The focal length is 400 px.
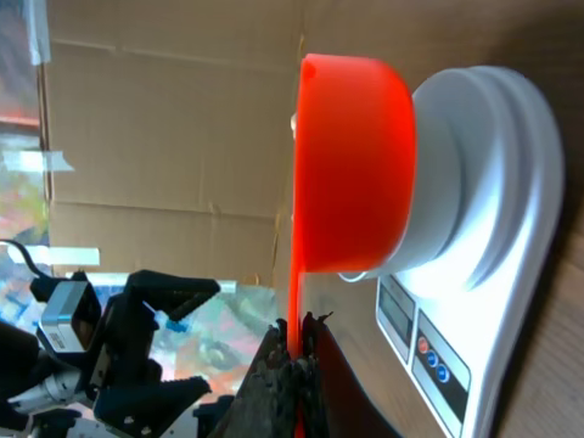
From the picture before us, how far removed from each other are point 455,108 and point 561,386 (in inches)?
5.85

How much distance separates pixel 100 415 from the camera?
0.281m

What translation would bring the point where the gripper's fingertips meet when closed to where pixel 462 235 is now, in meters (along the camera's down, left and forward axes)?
(-0.026, -0.091, 0.113)

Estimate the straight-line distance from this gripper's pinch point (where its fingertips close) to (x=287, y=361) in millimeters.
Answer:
15

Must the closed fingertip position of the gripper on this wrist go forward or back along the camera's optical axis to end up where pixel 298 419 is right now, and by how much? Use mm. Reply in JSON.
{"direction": "back", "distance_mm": 33}

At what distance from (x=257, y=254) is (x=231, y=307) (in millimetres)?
179

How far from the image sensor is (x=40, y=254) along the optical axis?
40.71 inches

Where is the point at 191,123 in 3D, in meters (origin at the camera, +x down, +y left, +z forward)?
(-0.235, 0.246, 0.964)

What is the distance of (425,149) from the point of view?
0.650 feet

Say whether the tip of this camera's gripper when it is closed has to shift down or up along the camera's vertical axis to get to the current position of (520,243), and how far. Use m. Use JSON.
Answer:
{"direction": "up", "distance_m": 0.022}

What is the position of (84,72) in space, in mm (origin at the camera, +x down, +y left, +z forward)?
(-343, 485, 908)

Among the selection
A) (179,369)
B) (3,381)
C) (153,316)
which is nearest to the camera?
(3,381)

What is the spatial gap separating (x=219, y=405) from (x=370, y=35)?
1.773ft

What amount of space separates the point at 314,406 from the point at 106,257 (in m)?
1.112

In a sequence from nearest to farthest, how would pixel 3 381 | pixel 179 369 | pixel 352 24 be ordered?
pixel 3 381 < pixel 352 24 < pixel 179 369

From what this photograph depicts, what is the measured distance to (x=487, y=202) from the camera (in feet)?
0.631

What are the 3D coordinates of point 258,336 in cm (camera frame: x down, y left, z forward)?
(35.6, 10.2, 119.9)

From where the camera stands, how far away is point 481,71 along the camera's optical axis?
8.59 inches

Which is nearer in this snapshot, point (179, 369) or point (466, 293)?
point (466, 293)

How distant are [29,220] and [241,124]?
1.978 feet

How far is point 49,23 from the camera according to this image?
0.873 metres

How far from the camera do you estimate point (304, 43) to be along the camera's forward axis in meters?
0.921

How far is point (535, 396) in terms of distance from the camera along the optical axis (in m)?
0.202

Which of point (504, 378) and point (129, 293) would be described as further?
point (129, 293)

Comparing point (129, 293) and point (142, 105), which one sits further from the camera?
point (142, 105)

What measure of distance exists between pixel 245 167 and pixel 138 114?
0.287 meters

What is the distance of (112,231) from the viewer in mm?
1033
